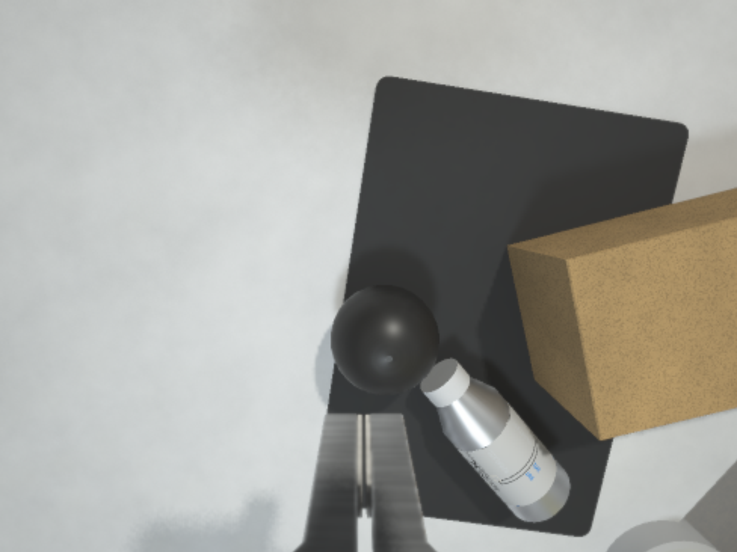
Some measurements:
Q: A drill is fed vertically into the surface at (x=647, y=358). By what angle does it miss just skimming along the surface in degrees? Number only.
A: 90
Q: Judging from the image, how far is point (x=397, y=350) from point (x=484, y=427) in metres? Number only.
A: 0.082
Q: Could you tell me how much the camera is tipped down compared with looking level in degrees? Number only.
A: 80
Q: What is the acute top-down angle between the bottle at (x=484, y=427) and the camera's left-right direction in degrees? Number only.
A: 50
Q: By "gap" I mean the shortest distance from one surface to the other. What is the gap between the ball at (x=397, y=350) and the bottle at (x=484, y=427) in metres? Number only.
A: 0.012
